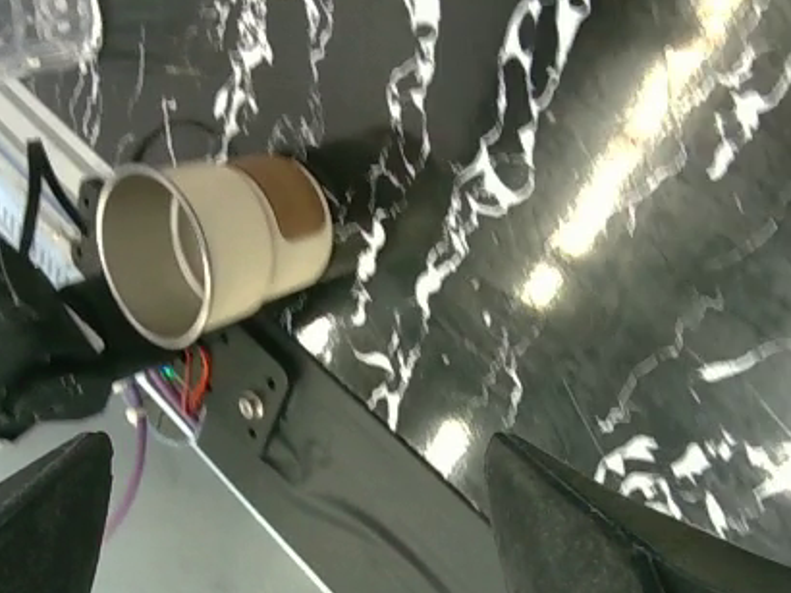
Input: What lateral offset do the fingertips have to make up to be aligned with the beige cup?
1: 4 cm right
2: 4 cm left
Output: 2: 4 cm left
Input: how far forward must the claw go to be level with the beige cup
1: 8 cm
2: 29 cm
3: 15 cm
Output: 3: 15 cm
